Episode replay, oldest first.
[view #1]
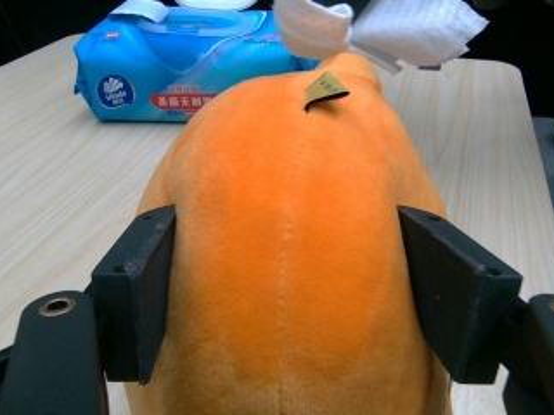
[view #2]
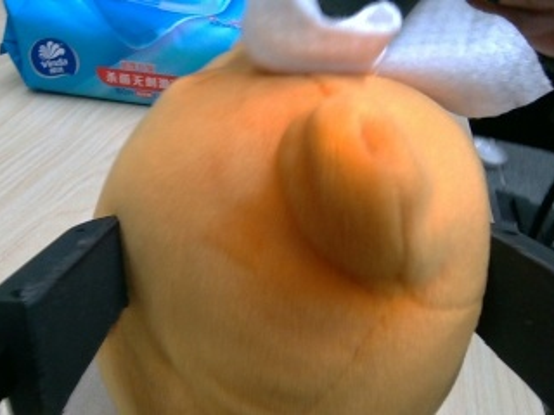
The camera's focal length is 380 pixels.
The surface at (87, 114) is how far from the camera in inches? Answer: Roughly 10.7 in
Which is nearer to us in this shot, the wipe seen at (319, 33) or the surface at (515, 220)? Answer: The wipe seen at (319, 33)
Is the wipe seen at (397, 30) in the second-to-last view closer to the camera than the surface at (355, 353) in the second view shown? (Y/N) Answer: N
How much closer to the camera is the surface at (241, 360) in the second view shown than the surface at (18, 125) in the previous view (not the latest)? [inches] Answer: 10.6 in
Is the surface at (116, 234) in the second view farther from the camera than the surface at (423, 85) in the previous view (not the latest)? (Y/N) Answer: N
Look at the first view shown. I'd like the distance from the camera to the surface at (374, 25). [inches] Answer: Roughly 5.8 in
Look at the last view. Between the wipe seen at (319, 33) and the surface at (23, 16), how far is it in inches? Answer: Roughly 10.3 in
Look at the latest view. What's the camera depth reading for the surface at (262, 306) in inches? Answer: Roughly 2.8 in
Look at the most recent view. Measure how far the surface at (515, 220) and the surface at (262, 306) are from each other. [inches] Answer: Roughly 58.7 in
